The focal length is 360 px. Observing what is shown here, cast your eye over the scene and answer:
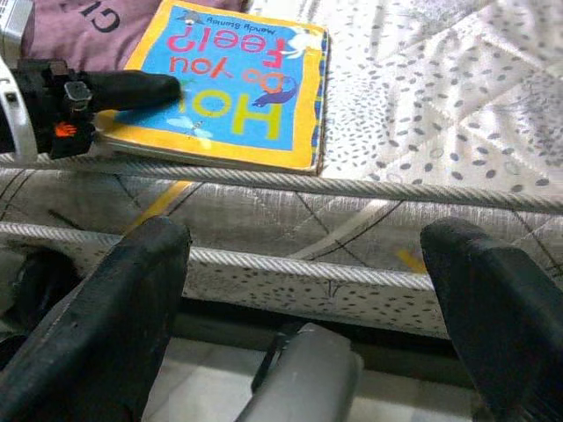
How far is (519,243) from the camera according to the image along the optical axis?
0.235 m

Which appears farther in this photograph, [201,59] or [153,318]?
[201,59]

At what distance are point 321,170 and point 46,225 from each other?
9.74 inches

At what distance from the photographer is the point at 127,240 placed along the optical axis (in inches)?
2.97

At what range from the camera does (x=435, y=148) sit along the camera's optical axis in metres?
0.265

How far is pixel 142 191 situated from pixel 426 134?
0.723 feet

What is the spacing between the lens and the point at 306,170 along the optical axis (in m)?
0.258

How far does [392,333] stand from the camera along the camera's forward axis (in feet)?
1.267

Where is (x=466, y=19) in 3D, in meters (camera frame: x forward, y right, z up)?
(0.351, 0.179, 0.183)

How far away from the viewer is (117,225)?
0.298m

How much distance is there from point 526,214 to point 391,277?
9.7 cm

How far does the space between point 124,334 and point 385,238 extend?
215mm

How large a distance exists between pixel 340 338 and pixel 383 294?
5.5cm

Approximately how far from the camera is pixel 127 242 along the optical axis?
7.4 cm

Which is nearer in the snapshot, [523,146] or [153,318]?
[153,318]

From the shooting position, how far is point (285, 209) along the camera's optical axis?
0.259 metres

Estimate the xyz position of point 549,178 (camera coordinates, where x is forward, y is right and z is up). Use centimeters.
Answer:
(24.2, 17.9, 2.0)

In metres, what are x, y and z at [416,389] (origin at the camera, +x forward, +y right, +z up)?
(0.543, 0.201, -0.274)

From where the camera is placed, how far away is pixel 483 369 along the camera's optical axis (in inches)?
2.90

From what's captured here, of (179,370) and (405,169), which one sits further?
(179,370)

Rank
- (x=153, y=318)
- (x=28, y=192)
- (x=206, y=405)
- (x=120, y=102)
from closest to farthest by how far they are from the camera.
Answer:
(x=153, y=318) → (x=120, y=102) → (x=28, y=192) → (x=206, y=405)

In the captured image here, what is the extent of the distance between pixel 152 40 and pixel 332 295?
10.88 inches

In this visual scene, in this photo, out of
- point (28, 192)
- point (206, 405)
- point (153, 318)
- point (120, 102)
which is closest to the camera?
point (153, 318)
